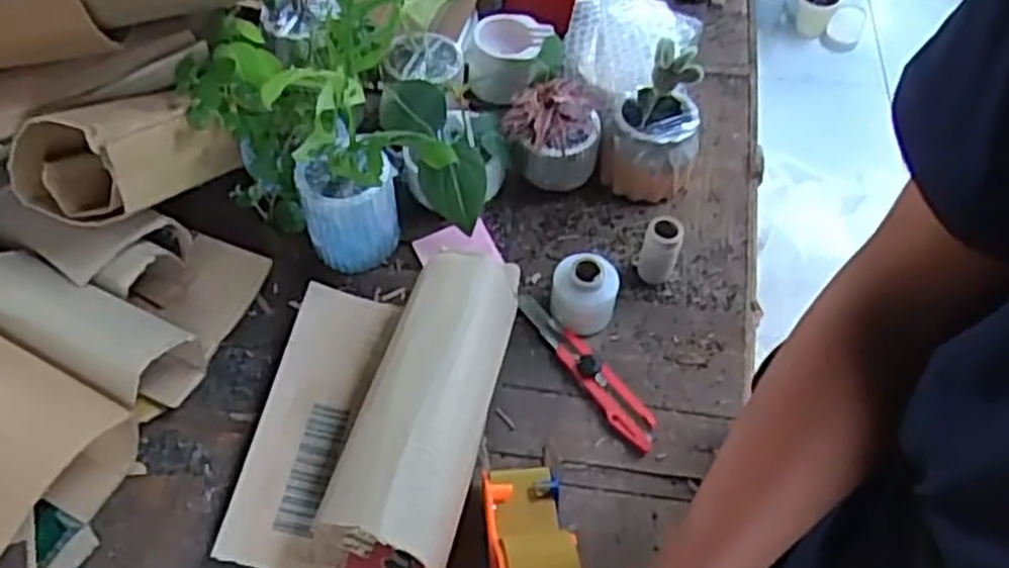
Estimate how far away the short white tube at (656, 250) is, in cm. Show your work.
Edges: (671, 216), (649, 285)
True size across the view ≈ 7.0 cm
Apparent size = √((671 − 649)² + (285 − 216)²) = 72 px
Focal length ≈ 810 px
Depth = focal length × true size / apparent size = 810 × 7.0 / 72 = 78.8 cm
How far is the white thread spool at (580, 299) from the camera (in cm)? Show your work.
Edges: (585, 252), (584, 336)
True size across the view ≈ 8.0 cm
Apparent size = √((585 − 584)² + (336 − 252)²) = 84 px
Depth = focal length × true size / apparent size = 810 × 8.0 / 84 = 77.1 cm
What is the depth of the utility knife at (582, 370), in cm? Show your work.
Edges: (518, 299), (651, 441)
True size across the view ≈ 17.9 cm
Apparent size = √((651 − 518)² + (441 − 299)²) = 195 px
Depth = focal length × true size / apparent size = 810 × 17.9 / 195 = 74.4 cm
